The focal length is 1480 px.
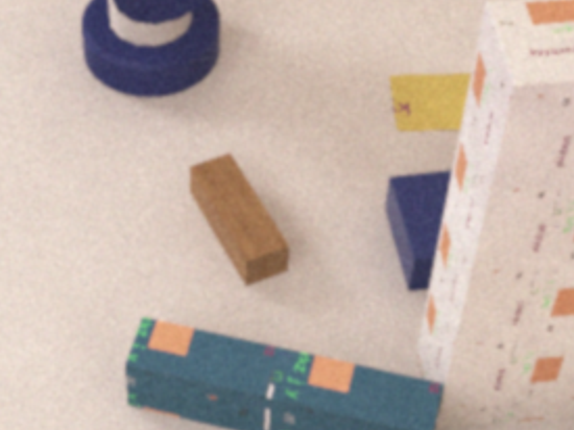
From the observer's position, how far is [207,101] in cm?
105.6

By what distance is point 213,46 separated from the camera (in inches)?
41.56

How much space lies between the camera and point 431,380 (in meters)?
0.86

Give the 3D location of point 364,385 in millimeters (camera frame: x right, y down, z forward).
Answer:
(43, 96, 857)

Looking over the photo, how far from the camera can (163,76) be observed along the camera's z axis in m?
1.04

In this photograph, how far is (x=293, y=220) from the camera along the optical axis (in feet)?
3.25

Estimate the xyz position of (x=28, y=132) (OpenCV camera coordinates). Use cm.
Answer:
(-18.1, -5.8, 103.1)

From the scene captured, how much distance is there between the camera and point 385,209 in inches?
39.32

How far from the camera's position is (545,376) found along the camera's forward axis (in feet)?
2.84

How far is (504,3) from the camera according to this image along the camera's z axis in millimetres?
706

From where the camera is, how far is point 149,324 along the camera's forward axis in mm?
876
